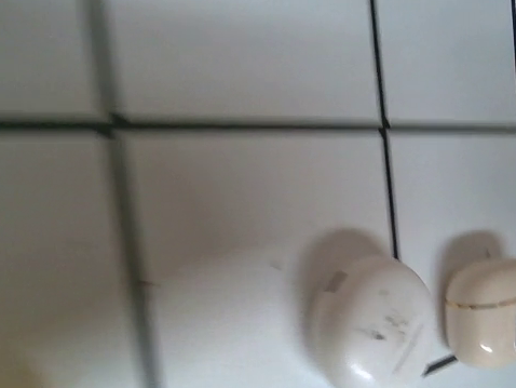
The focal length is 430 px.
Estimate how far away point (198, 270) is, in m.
0.12
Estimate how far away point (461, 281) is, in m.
0.17
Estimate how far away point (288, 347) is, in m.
0.14
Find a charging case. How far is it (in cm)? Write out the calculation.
Position in the image: (493, 297)
Endpoints: (494, 259), (494, 366)
Span in the image = 366 - 259 = 107 px
True span ≈ 4.4 cm
Distance = focal length * true span / span in the image = 430 * 4.4 / 107 = 17.7 cm
